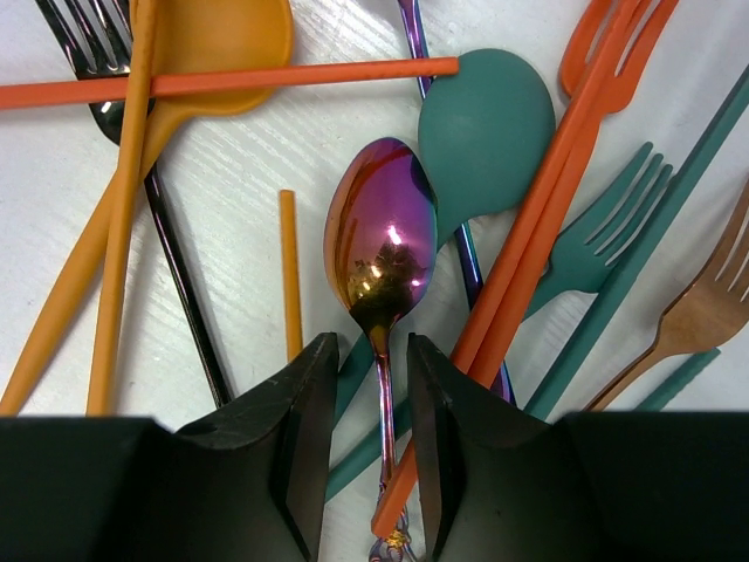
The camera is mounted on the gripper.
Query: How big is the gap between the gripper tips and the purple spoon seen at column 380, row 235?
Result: 4 cm
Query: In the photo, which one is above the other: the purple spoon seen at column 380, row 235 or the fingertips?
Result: the purple spoon seen at column 380, row 235
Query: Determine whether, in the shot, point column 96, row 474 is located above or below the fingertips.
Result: below
